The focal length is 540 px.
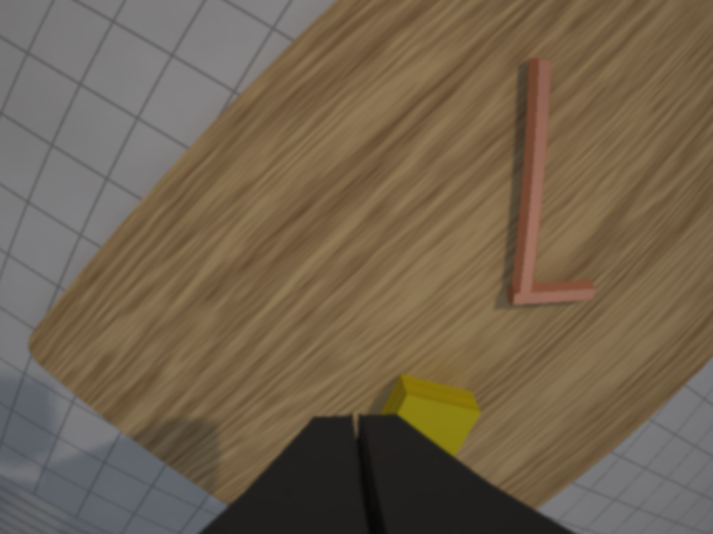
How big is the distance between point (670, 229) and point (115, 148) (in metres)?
0.204

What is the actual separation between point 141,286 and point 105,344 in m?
0.029

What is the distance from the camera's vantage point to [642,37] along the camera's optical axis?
16.0 cm

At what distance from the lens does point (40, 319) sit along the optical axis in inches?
7.04

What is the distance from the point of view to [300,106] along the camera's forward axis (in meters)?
0.159

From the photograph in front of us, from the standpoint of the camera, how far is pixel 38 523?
120.0cm

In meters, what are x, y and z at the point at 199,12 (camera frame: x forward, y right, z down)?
(0.147, -0.047, -0.077)

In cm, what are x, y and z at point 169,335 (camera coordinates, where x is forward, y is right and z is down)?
(18.3, -6.5, 2.5)

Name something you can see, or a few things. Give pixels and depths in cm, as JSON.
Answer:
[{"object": "block", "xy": [435, 410], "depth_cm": 18.8}, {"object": "hex key", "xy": [534, 201], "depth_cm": 17.0}]

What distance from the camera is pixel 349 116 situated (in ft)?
0.531

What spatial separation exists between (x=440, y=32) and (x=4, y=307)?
0.184 meters

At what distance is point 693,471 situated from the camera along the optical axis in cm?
24.8

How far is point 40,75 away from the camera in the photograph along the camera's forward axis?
0.485 feet

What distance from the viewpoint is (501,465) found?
0.724 ft
